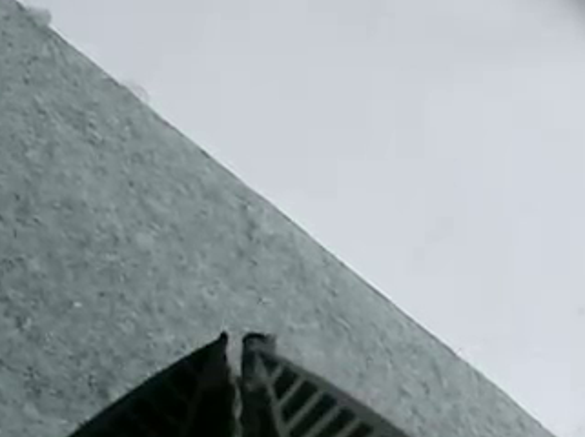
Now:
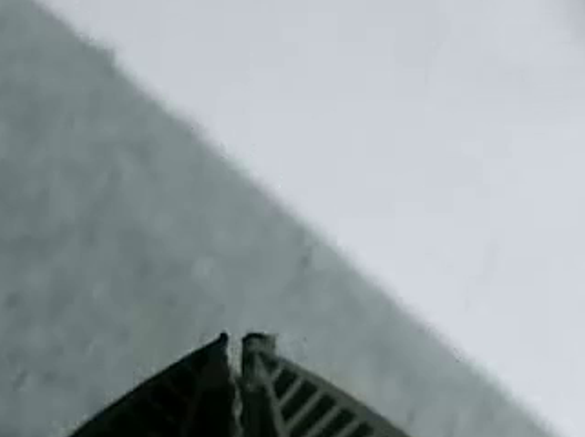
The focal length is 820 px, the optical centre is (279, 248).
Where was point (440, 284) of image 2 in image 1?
[389, 247]
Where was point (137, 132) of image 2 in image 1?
[74, 98]
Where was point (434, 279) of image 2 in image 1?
[383, 242]
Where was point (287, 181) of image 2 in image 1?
[232, 146]
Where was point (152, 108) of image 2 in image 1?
[89, 73]
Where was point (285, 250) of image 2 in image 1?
[232, 217]
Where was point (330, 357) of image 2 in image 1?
[280, 324]
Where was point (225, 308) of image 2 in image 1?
[170, 280]
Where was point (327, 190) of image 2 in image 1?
[273, 155]
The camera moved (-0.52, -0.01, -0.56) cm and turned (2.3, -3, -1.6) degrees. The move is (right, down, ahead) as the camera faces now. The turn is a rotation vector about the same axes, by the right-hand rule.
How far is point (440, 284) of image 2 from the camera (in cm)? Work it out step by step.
Same point in image 1: (389, 247)
Lens distortion: small
With the camera's turn undone = (389, 247) rotated by (-2.3, 3, 1.6) degrees = (433, 284)
Shift in x = 433 - 440 = -7 px, too small to triangulate
Depth: about 50.3 cm
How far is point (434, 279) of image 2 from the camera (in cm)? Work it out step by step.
Same point in image 1: (383, 242)
Lens distortion: small
With the camera's turn undone = (383, 242) rotated by (-2.3, 3, 1.6) degrees = (427, 279)
Shift in x = 427 - 434 = -7 px, too small to triangulate
Depth: about 50.2 cm
